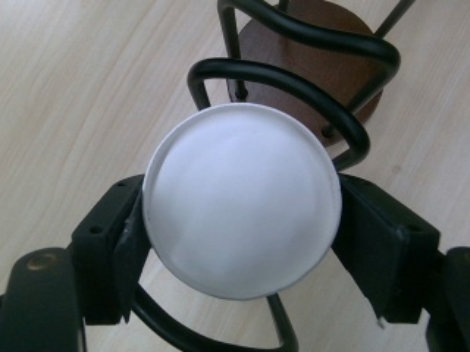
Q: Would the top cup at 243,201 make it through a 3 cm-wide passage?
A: No
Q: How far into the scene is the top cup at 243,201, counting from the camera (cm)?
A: About 8.4 cm
